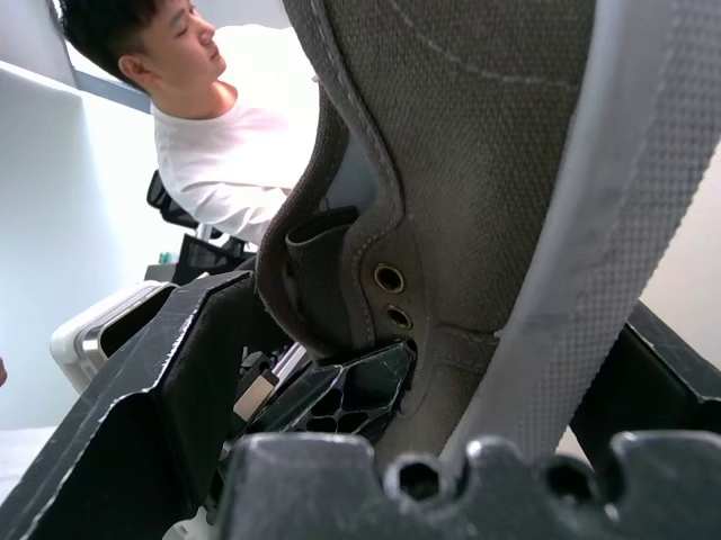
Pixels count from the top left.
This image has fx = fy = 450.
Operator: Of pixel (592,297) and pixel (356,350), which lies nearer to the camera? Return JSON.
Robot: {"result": "pixel (592,297)"}
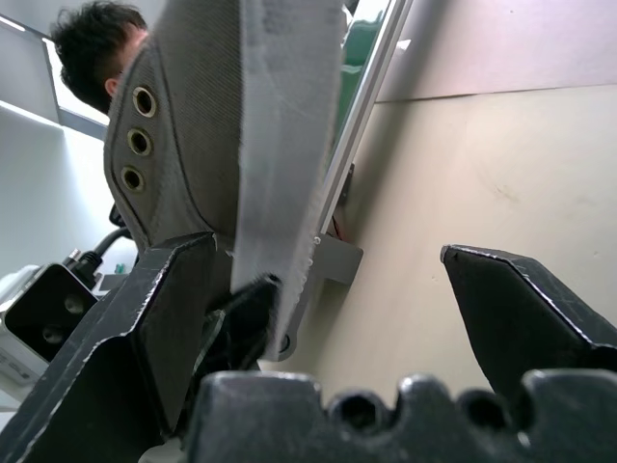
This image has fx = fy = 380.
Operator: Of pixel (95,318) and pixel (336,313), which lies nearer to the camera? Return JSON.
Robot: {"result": "pixel (95,318)"}
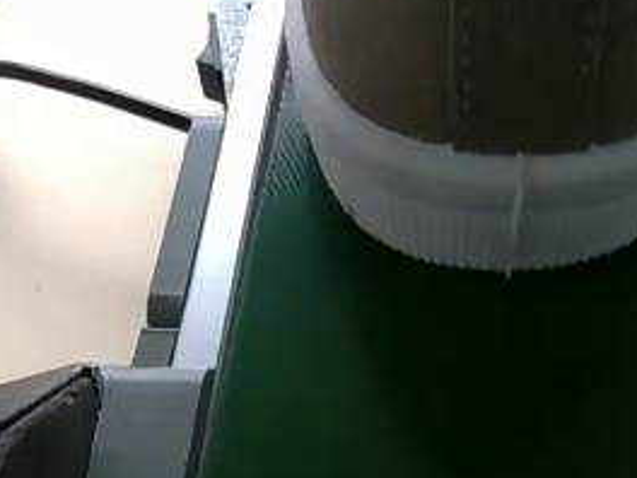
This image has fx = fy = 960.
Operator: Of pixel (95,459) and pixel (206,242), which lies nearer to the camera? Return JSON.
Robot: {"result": "pixel (95,459)"}
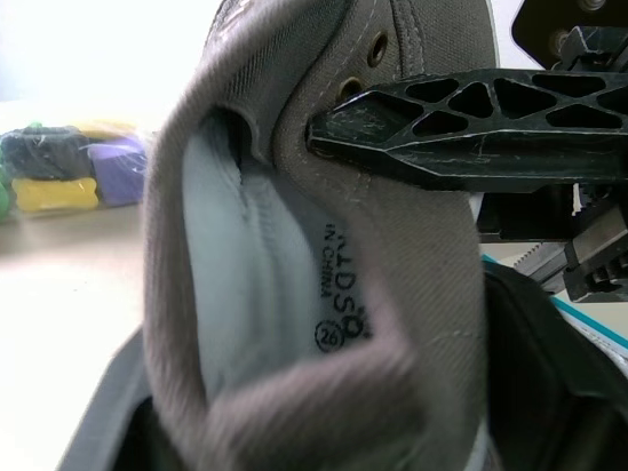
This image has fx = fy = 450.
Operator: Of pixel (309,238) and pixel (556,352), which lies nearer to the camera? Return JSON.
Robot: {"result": "pixel (556,352)"}
